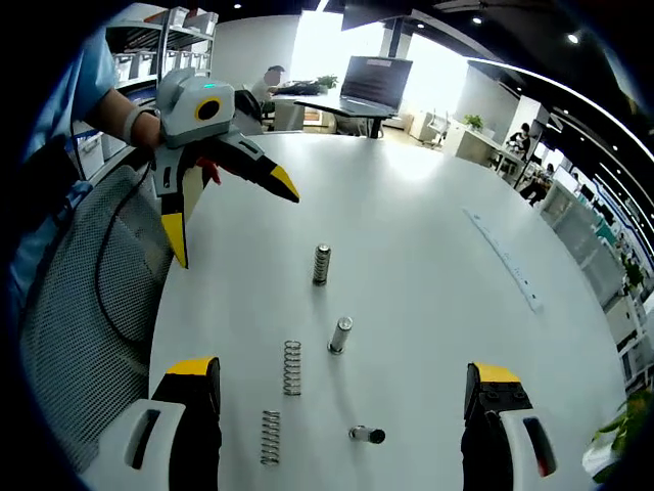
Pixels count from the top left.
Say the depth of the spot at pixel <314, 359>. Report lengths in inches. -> 7.6
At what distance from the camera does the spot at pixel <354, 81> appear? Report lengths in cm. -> 72.4
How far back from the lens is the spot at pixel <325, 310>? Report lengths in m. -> 0.232
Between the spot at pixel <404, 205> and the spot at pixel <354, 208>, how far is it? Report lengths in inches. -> 4.3
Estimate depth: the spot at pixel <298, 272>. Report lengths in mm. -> 261
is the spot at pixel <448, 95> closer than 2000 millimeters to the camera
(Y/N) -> N.
